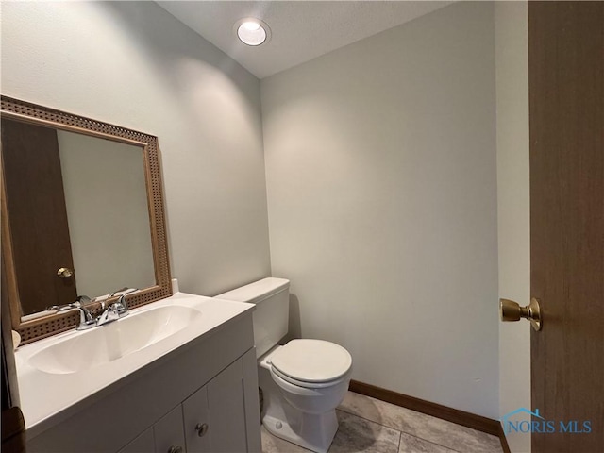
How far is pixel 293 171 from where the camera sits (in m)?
1.79

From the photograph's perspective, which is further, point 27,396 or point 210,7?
point 210,7

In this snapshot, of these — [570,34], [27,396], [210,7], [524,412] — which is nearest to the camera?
[570,34]

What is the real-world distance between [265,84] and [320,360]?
6.13ft

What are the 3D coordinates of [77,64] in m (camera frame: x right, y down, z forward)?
(-0.85, -0.61, 0.95)

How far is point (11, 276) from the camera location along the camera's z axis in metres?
0.77

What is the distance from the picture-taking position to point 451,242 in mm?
1359

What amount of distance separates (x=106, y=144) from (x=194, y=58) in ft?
2.38

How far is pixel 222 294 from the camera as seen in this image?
4.82 feet

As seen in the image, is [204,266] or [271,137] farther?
[271,137]

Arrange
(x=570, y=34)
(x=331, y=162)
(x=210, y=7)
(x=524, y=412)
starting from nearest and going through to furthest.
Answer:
1. (x=570, y=34)
2. (x=524, y=412)
3. (x=210, y=7)
4. (x=331, y=162)

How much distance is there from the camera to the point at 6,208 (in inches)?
30.5

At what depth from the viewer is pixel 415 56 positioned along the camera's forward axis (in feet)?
4.53

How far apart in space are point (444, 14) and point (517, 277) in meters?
1.34

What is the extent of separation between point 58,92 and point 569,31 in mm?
1394

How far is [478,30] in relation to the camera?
1229 mm

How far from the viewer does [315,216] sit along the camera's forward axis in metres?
1.73

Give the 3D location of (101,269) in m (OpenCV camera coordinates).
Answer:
(-0.82, 0.17, 1.02)

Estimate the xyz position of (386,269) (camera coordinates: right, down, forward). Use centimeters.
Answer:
(52, 26, 153)

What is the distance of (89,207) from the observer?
0.99m

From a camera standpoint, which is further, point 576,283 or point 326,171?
point 326,171

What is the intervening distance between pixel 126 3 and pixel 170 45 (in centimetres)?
21

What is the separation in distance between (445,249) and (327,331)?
0.94 meters
